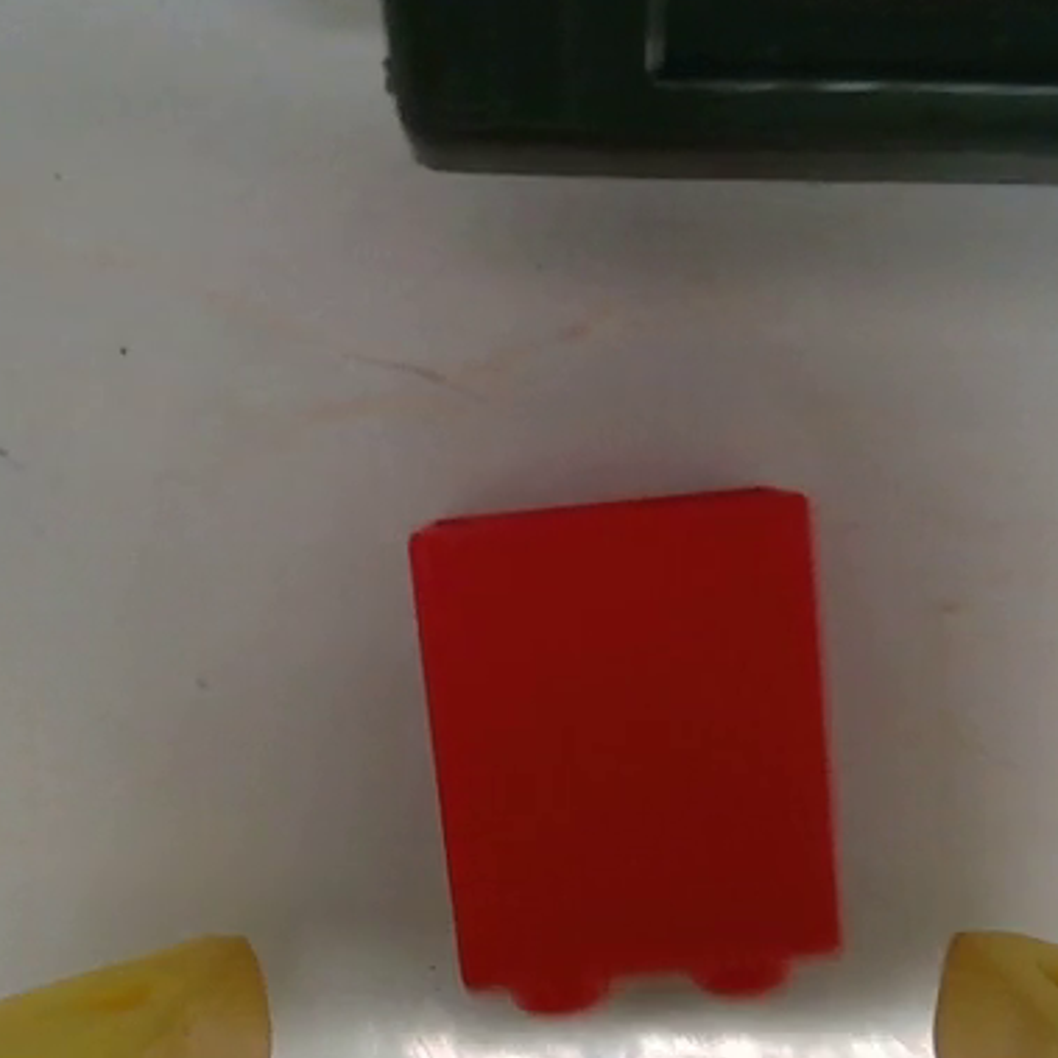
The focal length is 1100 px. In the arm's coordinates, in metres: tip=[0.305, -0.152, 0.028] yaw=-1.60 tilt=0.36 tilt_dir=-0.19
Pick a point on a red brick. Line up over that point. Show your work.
Red brick: pixel (623, 741)
Going straight down, the gripper lands at: (600, 993)
Error right in the image ~ 0.002 m
Error up in the image ~ 0.023 m
Image right, in the arm's axes = (cos(yaw), sin(yaw)) = (cos(-1.60), sin(-1.60)) = (-0.029, -1.000)
Image up, in the arm's axes = (-sin(yaw), cos(yaw)) = (1.000, -0.029)
Move = error right * image right + error up * image up = 0.002 * (-0.029, -1.000) + 0.023 * (1.000, -0.029) = (0.023, -0.003) m
Goal = tip + move = (0.305, -0.152) + (0.023, -0.003) = (0.328, -0.155) m
Distance to move = sqrt(0.023**2 + (-0.003)**2) = 0.023 m
Lined up before moving (within 0.02 m)? 0.023 >= 0.02, so no
